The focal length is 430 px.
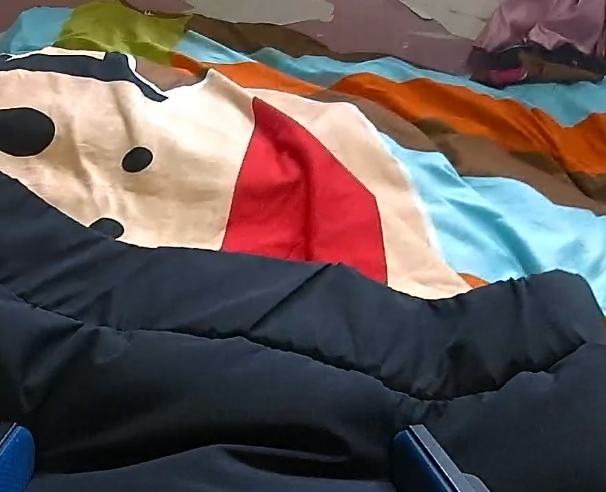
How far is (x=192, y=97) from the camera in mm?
447

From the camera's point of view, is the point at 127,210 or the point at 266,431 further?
the point at 127,210

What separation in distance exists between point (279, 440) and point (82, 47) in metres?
0.823

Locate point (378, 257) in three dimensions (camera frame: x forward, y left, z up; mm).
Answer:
(277, -50, -7)

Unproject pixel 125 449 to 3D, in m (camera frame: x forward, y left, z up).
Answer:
(0.091, 0.044, -0.052)

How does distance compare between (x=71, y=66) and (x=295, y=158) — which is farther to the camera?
(x=71, y=66)

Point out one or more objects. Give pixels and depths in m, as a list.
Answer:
- colourful quilt (531, 243): 0.338 m

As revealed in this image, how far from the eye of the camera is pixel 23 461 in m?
0.078

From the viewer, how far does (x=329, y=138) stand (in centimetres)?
39.6

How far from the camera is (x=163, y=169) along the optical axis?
32.0 centimetres

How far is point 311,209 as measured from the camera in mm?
301

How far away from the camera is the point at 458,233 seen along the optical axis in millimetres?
326

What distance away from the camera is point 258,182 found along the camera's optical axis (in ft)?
1.061

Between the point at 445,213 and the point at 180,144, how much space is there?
23.0 cm

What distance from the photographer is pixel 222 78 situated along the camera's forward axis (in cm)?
51.0

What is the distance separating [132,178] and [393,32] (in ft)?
2.941

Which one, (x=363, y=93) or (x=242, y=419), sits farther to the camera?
(x=363, y=93)

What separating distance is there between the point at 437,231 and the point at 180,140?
0.225 metres
